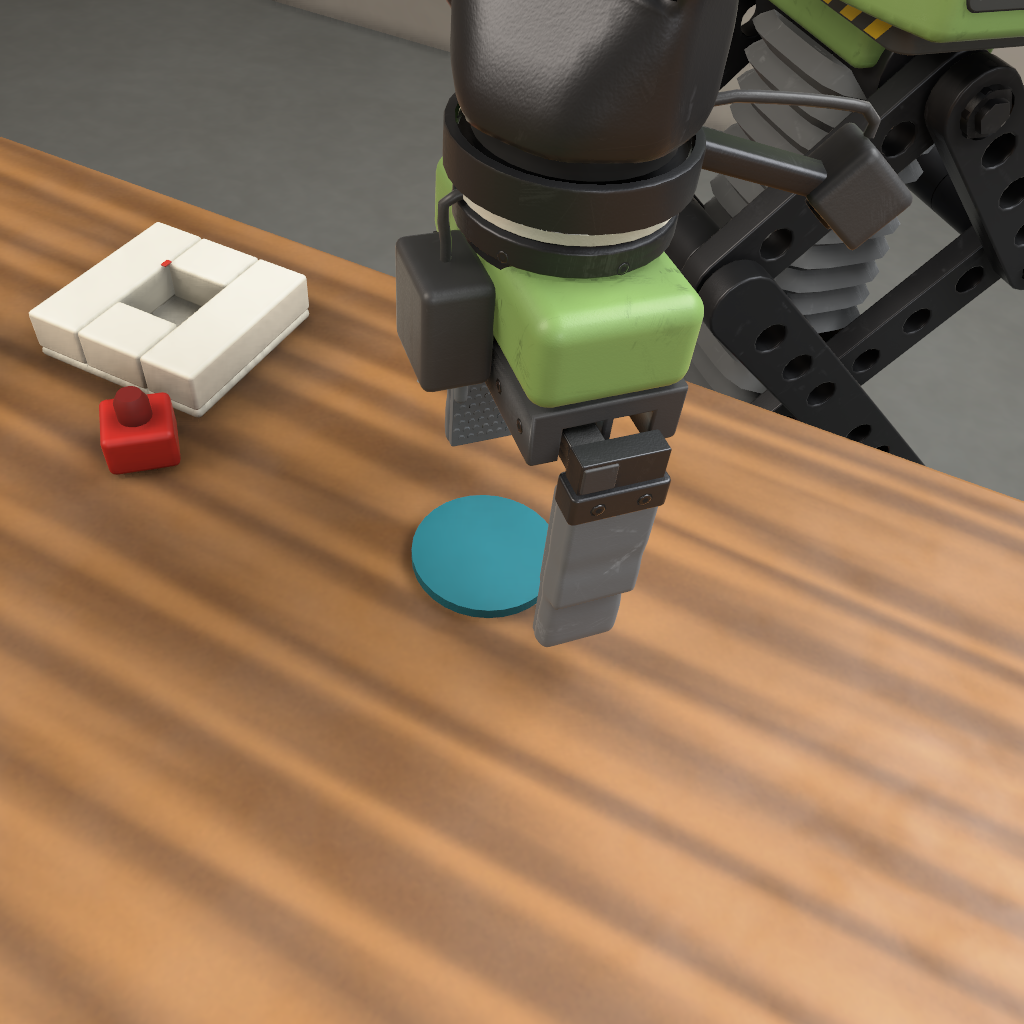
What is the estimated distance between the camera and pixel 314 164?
2000 mm

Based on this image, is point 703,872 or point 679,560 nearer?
point 703,872

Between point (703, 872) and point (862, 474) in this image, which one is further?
point (862, 474)

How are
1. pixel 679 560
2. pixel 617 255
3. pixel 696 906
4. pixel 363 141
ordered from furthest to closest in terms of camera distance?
pixel 363 141 > pixel 679 560 > pixel 696 906 > pixel 617 255

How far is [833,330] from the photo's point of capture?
0.782 m

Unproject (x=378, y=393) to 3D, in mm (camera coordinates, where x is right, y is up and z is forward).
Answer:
(-63, 56, 444)

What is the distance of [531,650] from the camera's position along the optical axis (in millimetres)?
356

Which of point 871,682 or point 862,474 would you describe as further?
point 862,474

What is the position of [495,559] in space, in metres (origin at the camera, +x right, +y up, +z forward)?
(-0.007, -0.019, 0.377)

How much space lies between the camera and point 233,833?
0.986 feet

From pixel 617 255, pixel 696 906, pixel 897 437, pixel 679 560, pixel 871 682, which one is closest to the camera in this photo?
pixel 617 255

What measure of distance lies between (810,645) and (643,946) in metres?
0.137

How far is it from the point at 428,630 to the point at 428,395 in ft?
0.439

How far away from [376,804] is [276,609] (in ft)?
0.291

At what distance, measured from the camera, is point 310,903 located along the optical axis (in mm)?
288

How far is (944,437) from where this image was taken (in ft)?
5.199

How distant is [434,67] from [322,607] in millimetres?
2308

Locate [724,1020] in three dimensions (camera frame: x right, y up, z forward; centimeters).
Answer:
(6.2, -14.9, 27.6)

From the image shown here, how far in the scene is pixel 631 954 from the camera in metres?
0.286

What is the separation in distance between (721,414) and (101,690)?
296mm

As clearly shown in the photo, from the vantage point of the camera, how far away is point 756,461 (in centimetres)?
43.5

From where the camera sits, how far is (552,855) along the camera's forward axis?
0.304 meters
